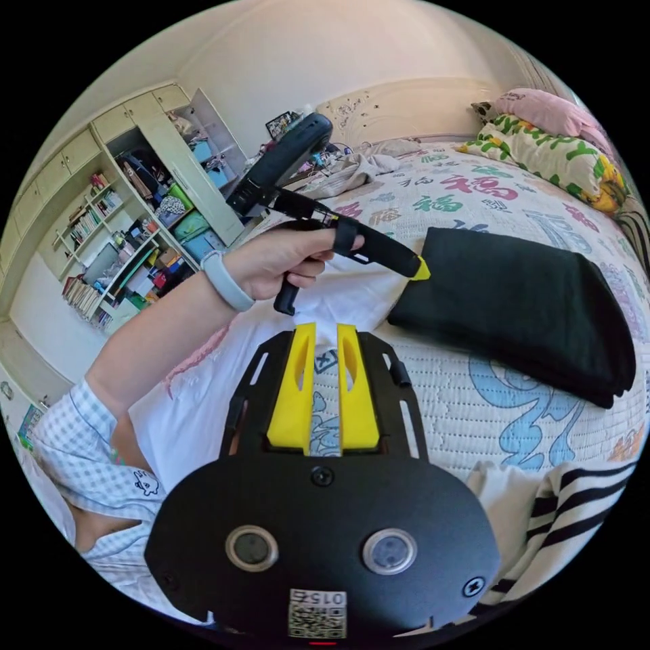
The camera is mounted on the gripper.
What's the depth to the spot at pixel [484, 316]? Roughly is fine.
about 12 cm
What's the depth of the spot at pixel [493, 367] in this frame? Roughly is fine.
about 12 cm
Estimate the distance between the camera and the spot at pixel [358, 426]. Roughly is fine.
about 6 cm
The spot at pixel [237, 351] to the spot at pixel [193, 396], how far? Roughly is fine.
about 11 cm
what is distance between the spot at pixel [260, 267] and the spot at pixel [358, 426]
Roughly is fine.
about 14 cm
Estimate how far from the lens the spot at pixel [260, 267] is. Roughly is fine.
about 15 cm
